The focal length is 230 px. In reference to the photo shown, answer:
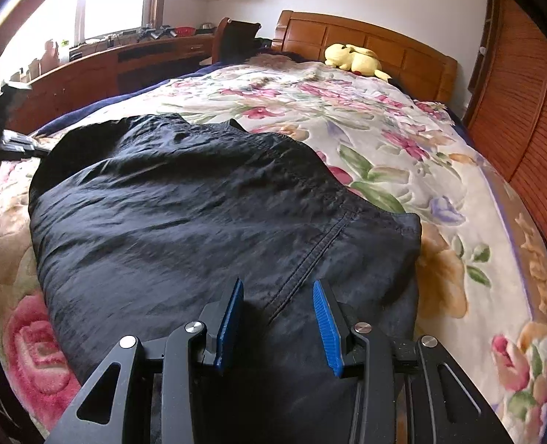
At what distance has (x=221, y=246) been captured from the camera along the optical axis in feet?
0.564

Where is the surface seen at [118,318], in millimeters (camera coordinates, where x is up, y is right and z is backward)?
(-61, -99, -114)

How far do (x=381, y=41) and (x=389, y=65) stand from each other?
215mm

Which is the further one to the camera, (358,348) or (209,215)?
(209,215)

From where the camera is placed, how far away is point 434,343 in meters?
0.061

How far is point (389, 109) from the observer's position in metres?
0.880

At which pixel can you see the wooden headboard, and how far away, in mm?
(390,46), 1188 mm

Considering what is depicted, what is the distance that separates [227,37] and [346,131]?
106.2 cm

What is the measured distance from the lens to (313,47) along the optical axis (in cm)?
140.2

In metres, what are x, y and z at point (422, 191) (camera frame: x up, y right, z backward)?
(0.062, 0.298, -0.393)

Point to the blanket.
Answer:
[353, 105]

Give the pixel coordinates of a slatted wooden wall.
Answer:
(530, 123)

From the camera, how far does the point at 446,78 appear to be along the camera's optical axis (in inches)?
44.75

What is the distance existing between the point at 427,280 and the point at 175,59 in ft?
6.048

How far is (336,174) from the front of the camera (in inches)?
15.21

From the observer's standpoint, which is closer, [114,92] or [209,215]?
[209,215]

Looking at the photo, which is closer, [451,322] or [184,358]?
[184,358]

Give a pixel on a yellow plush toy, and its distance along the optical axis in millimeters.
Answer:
(353,60), 1178 millimeters

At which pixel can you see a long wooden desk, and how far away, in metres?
(114, 61), 0.819 metres

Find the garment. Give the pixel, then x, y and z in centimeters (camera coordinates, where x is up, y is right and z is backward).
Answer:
(188, 216), at (0.5, -7.5, -19.3)

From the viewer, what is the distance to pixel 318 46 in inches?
54.52

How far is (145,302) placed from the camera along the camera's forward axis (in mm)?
127

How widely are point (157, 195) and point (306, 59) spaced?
1640 millimetres
